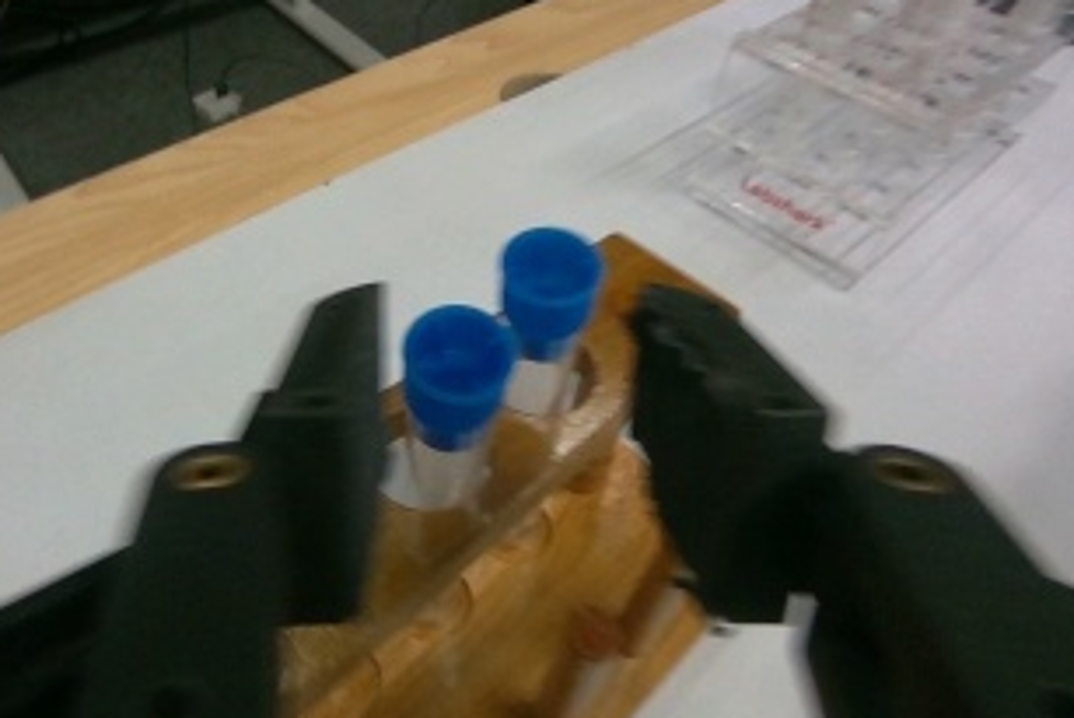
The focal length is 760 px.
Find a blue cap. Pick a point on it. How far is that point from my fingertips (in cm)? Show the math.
Where the fingertips would meet: at (505, 374), depth ~ 11.4 cm
Blue cap: at (460, 341), depth ~ 9.3 cm
Ahead = object depth - fingertip depth = 9.3 - 11.4 = -2.1 cm
Right of the fingertips ~ -0.7 cm
Down from the fingertips ~ -0.5 cm
Straight-line distance = sqrt(ahead**2 + right**2 + down**2) = sqrt((-2.1)**2 + (-0.7)**2 + (-0.5)**2) = 2.3 cm
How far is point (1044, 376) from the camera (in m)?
0.265
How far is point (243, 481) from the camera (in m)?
0.068
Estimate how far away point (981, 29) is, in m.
0.290
